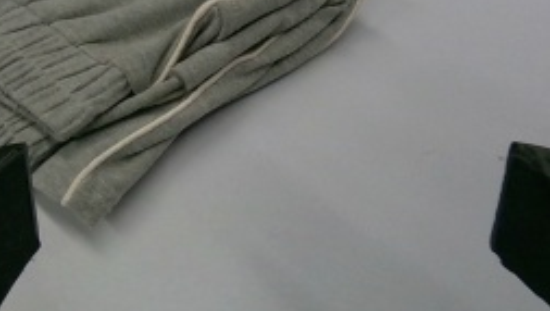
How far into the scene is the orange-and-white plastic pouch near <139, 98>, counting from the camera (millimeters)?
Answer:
This image doesn't seem to have an orange-and-white plastic pouch in it.
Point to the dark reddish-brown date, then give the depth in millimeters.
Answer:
I can't tell, because I don't see any dark reddish-brown date.
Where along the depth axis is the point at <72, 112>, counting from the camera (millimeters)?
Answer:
About 198 mm
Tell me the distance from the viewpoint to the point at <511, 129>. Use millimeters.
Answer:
About 221 mm
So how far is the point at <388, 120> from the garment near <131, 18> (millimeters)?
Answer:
About 136 mm
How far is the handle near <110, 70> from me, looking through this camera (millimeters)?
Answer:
This photo doesn't show any handle.
